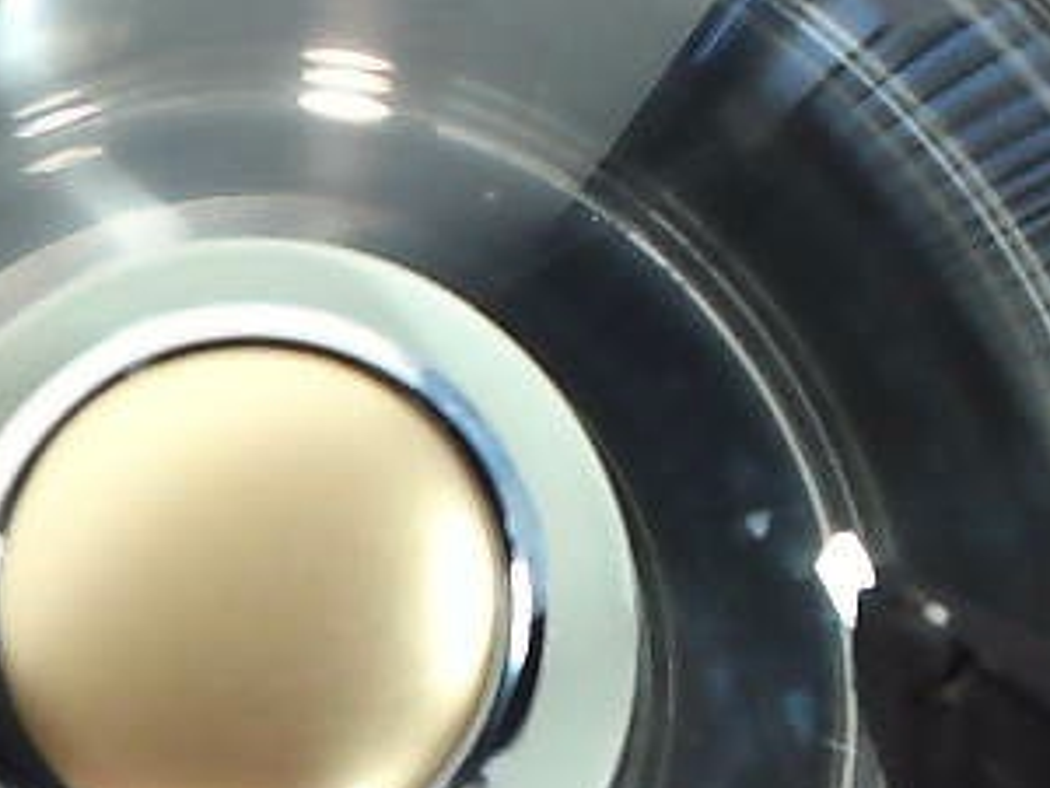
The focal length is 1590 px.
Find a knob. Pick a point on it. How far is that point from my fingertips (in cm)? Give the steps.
Where the fingertips would meet: pixel (323, 628), depth ~ 13.3 cm
Knob: pixel (246, 600), depth ~ 12.4 cm
Ahead = object depth - fingertip depth = 12.4 - 13.3 = -0.9 cm
Right of the fingertips ~ -0.6 cm
Down from the fingertips ~ -0.4 cm
Straight-line distance = sqrt(ahead**2 + right**2 + down**2) = sqrt((-0.9)**2 + (-0.6)**2 + (-0.4)**2) = 1.2 cm
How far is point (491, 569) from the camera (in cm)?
12.6
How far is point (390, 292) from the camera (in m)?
0.14
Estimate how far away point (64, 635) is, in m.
0.12
